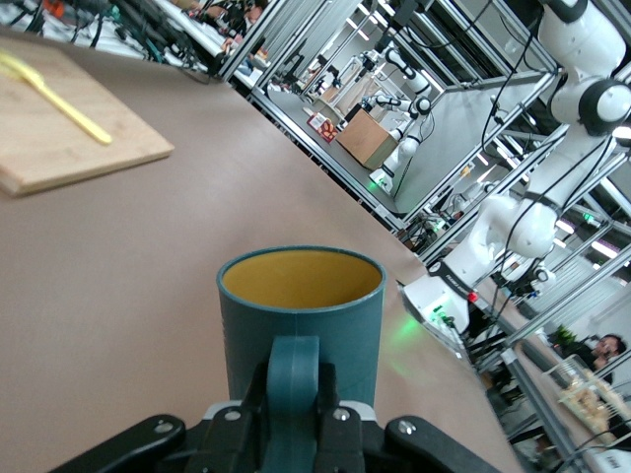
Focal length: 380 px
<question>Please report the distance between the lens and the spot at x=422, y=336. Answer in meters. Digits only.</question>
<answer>0.933</answer>
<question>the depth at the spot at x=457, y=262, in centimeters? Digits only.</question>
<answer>101.1</answer>
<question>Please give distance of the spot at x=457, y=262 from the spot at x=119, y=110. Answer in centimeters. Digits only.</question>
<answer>84.1</answer>
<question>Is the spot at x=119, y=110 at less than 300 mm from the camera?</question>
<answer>Nope.</answer>
